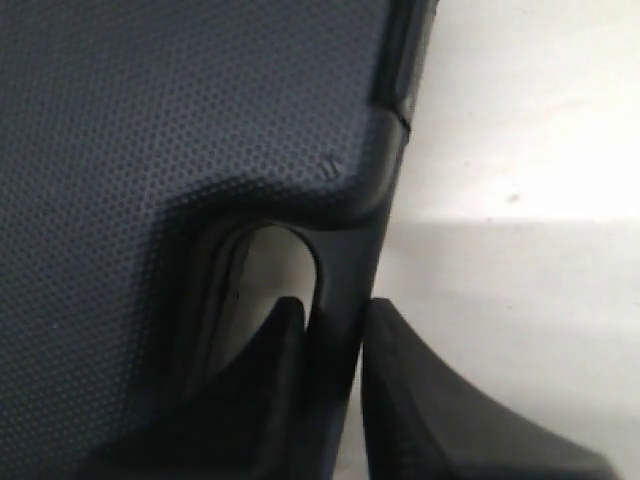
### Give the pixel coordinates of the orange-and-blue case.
Not in this picture

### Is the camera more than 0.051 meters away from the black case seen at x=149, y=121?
Yep

